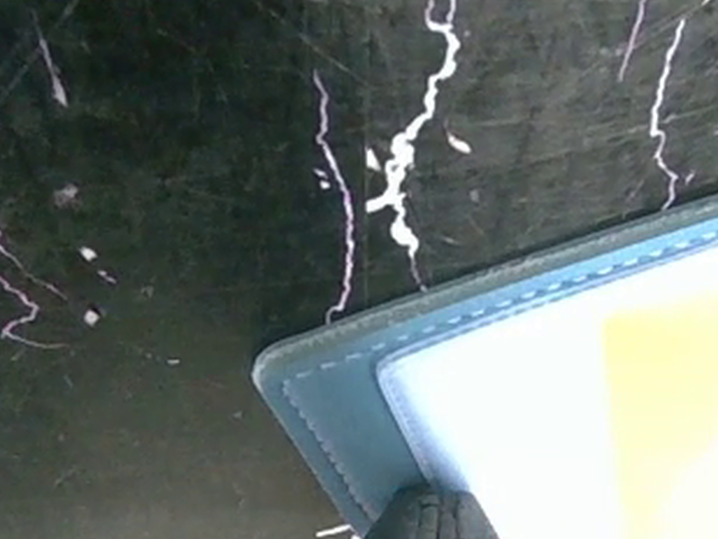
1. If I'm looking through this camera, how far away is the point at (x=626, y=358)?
Roughly 12.6 centimeters.
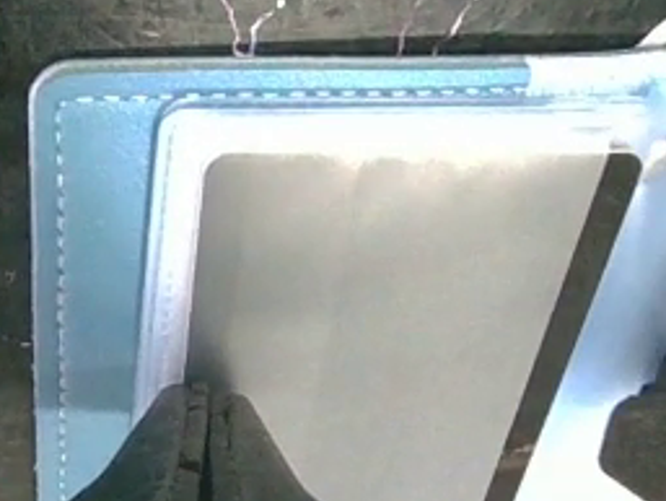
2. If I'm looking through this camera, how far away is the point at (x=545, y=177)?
Roughly 14.7 centimeters.
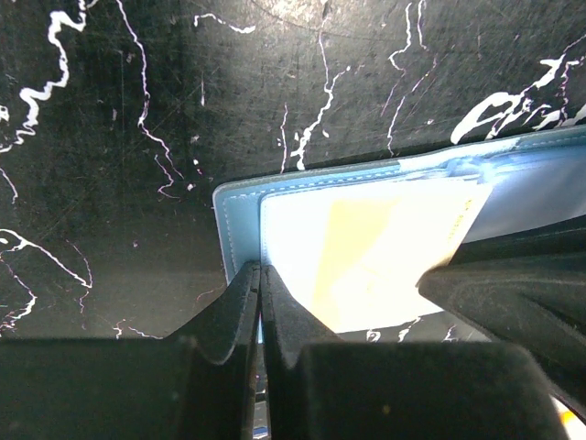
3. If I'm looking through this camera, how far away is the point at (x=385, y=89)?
Roughly 10.8 centimeters.
